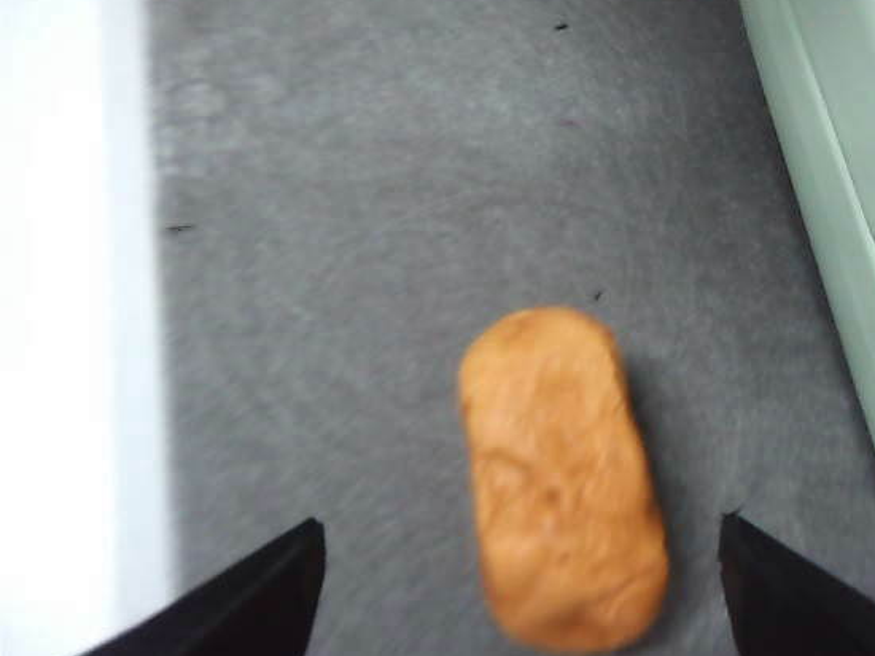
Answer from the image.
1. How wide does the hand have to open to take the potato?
47 millimeters
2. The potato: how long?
93 millimeters
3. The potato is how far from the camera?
185 millimeters
